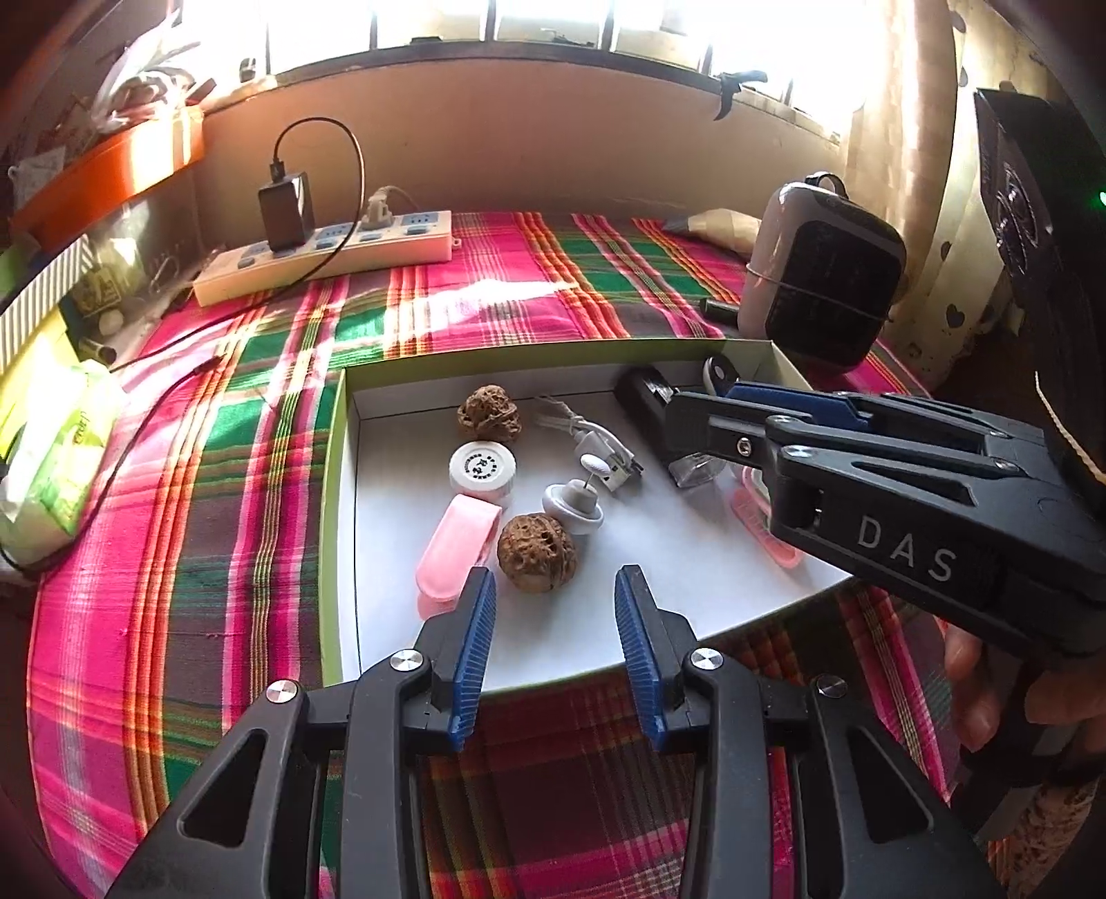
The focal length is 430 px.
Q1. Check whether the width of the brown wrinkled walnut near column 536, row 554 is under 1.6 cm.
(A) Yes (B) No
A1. B

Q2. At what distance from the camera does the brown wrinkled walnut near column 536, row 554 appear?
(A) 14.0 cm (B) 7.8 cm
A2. A

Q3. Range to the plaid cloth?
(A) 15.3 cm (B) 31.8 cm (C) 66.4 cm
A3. A

